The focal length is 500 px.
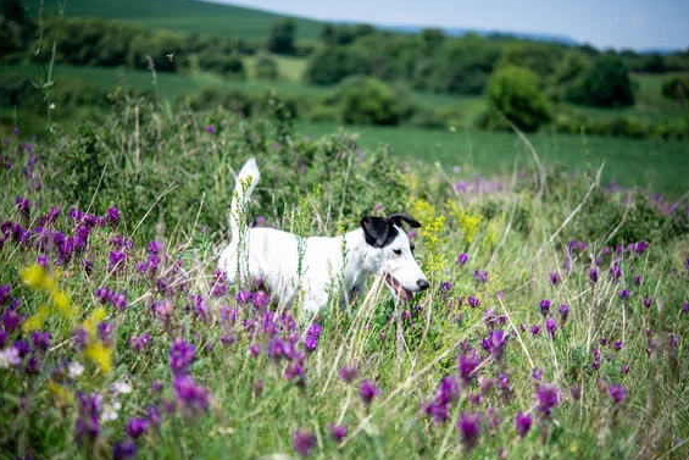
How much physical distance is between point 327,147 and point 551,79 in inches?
2596

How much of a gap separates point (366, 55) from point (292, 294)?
227 feet

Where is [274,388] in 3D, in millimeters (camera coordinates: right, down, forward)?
(-295, 672, 2103)

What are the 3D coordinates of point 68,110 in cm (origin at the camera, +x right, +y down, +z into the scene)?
(-1295, -561, 2348)

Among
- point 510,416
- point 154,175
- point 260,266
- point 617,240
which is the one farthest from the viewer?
point 617,240

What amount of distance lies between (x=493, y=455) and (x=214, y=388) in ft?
4.09

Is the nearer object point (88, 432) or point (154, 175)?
point (88, 432)

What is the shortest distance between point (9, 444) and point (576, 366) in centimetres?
297

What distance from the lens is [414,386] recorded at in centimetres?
264

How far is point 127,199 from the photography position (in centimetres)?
447

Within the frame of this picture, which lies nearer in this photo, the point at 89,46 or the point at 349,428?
the point at 349,428

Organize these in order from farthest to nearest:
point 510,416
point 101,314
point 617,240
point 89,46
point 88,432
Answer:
point 89,46 > point 617,240 > point 510,416 > point 101,314 > point 88,432

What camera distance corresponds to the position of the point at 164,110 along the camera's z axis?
6.96 m

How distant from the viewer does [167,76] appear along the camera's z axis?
45.9m

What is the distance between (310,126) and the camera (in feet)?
93.2

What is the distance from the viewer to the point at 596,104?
57968 mm

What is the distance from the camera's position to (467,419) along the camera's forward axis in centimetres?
186

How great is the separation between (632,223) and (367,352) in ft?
14.6

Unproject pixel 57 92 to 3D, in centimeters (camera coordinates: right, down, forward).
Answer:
(-1591, -765, 2776)

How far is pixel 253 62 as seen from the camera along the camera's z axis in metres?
64.1

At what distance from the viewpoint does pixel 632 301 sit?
14.2 feet

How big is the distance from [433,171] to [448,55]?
216 ft
